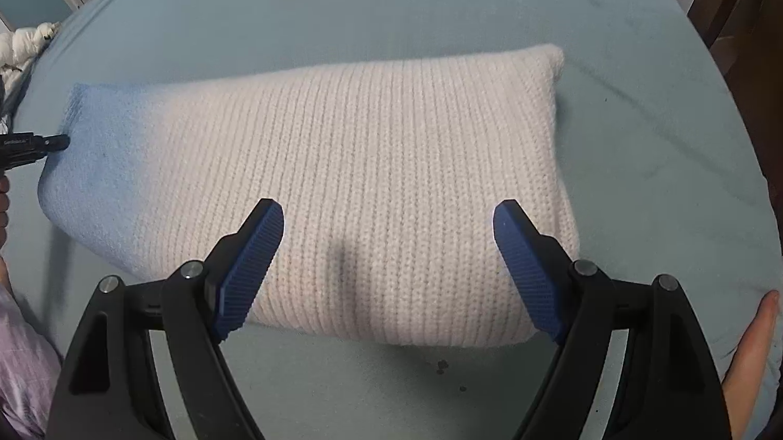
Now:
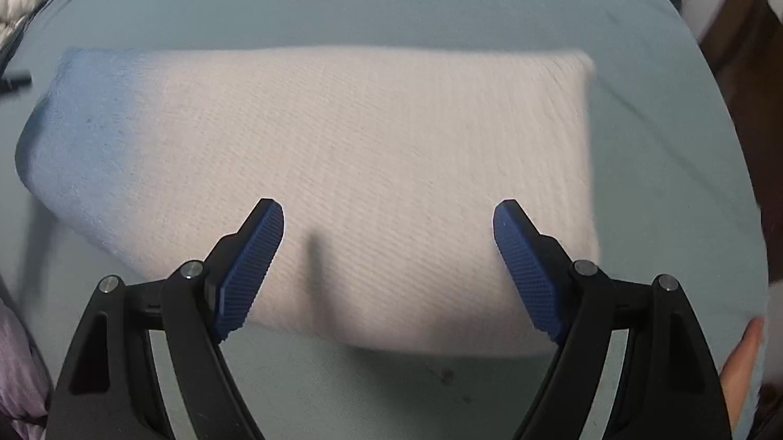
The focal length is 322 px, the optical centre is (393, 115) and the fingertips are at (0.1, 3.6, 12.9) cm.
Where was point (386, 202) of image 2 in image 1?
[362, 210]
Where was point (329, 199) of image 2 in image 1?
[313, 211]
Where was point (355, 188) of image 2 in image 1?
[334, 199]
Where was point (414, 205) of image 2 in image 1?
[388, 211]
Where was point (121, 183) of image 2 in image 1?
[135, 208]
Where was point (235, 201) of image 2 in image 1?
[234, 218]
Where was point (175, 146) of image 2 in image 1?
[180, 172]
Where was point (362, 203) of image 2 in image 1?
[341, 212]
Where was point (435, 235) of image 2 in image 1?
[408, 238]
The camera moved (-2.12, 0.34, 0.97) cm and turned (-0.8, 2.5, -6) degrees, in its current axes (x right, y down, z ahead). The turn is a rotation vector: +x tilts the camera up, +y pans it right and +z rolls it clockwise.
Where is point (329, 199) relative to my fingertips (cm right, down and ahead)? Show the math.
Same point in image 1: (313, 211)
Lens distortion: too large to triangulate
Depth by eye ≈ 15.0 cm
Right of the camera = (x − centre x) × depth ÷ focal length = (329 − 393) × 15.0 ÷ 322 = -3.0 cm
Down from the camera = (y − centre y) × depth ÷ focal length = (199 − 115) × 15.0 ÷ 322 = 3.9 cm
Offset = (right, down, depth) − fingertips = (-3.0, 3.9, 15.0) − (0.1, 3.6, 12.9) = (-3.1, 0.3, 2.1) cm
Between the fingers? no
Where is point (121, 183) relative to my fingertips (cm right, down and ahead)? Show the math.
Same point in image 1: (135, 208)
Lens distortion: too large to triangulate
Depth by eye ≈ 15.8 cm
Right of the camera ≈ -18.8 cm
Down from the camera ≈ 4.6 cm
Offset = (right, down, depth) − fingertips = (-18.8, 4.6, 15.8) − (0.1, 3.6, 12.9) = (-18.9, 1.0, 2.9) cm
Between the fingers? no
